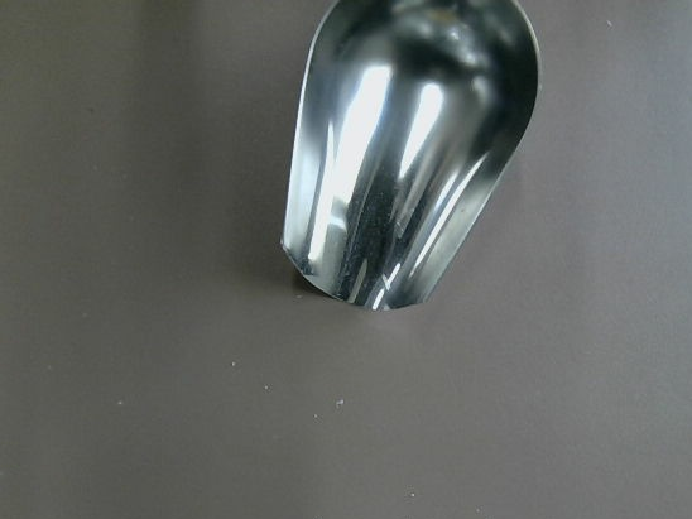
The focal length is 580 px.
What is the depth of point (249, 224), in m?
0.28
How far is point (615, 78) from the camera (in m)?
0.29
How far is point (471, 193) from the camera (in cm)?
26.1
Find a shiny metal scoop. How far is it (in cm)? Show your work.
Pixel: (422, 87)
Opposite edges: (297, 135), (506, 163)
Size in the image = √((506 − 297)² + (163 − 135)²) = 211 px
Real size ≈ 9.1 cm
Depth = focal length × real size / size in the image = 580 × 9.1 / 211 = 25.0 cm
